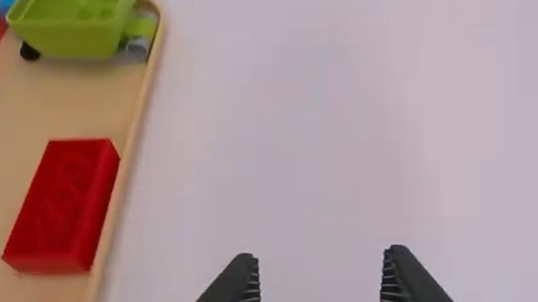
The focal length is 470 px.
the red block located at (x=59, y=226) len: 0.066 metres
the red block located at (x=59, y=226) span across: 0.037 metres
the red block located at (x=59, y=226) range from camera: 0.212 metres
